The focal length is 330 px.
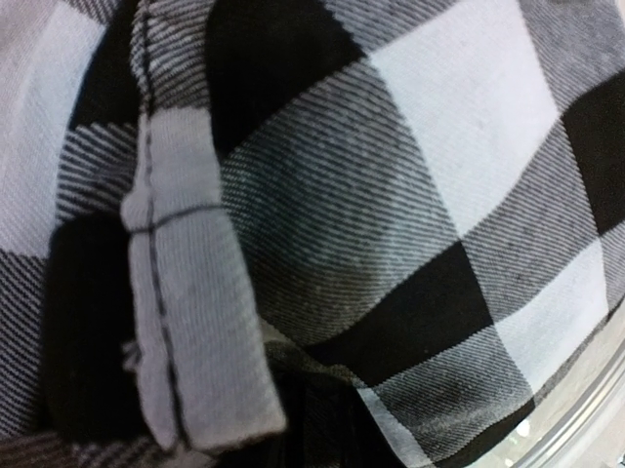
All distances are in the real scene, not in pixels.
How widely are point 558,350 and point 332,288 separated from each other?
81mm

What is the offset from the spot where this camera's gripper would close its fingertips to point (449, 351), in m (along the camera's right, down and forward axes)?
(0.034, -0.022, -0.018)

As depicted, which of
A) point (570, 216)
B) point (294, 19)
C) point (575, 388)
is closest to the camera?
point (294, 19)

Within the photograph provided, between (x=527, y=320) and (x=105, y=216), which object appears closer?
(x=105, y=216)

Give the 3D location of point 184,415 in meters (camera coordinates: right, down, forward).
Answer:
(-0.022, 0.032, 0.048)

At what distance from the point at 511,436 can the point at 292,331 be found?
193mm

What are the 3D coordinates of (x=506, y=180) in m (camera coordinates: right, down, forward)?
(0.041, -0.010, 0.060)

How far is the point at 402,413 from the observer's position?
0.081 meters

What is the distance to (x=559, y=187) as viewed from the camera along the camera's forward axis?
6.4 cm

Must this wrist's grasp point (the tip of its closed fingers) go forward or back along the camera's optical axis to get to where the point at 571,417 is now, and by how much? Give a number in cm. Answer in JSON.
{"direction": "forward", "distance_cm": 8.8}

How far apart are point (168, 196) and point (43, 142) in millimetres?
28

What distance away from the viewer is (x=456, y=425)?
8.2 cm

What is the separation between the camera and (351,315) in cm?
6.5

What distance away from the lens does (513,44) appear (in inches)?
2.04

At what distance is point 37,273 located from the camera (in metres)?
0.049

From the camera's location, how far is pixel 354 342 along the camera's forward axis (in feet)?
0.225

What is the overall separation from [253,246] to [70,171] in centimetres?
3.7

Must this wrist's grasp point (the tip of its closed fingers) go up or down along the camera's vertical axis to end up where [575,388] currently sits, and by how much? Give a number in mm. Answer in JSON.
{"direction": "down", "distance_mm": 63}

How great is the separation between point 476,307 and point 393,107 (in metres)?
0.050

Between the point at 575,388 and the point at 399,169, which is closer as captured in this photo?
the point at 399,169

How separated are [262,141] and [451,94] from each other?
3.5cm

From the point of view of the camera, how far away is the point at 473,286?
67 mm

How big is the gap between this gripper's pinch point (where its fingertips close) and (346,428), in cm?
2.5

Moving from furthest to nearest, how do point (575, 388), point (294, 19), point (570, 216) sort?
point (575, 388)
point (570, 216)
point (294, 19)

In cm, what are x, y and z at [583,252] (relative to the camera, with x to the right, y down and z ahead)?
(7.5, 0.6, 7.0)

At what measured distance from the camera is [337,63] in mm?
48

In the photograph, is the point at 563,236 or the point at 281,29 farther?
the point at 563,236
